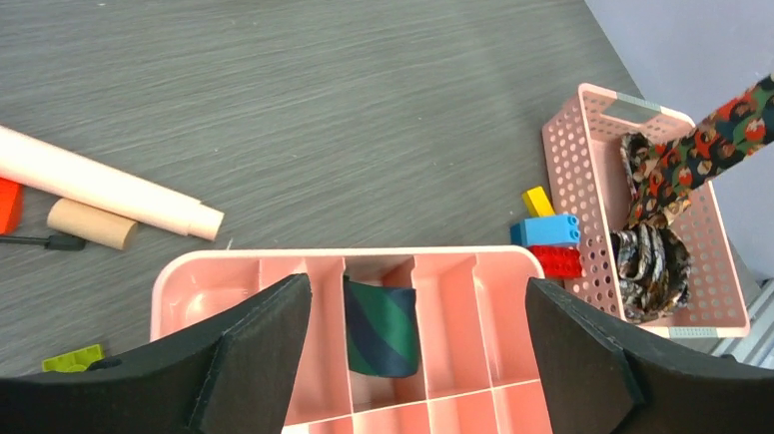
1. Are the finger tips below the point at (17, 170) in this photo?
Yes.
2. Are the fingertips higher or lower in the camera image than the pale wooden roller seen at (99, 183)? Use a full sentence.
In the camera image, the fingertips appear lower than the pale wooden roller seen at (99, 183).
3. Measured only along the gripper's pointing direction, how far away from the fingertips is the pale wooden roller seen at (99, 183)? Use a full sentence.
Only counting the approach direction, the pale wooden roller seen at (99, 183) is forward of the fingertip plane by 148 millimeters.
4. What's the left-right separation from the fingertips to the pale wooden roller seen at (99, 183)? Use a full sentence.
The left/right displacement of the pale wooden roller seen at (99, 183) relative to the tool tip is 236 millimeters to the left.
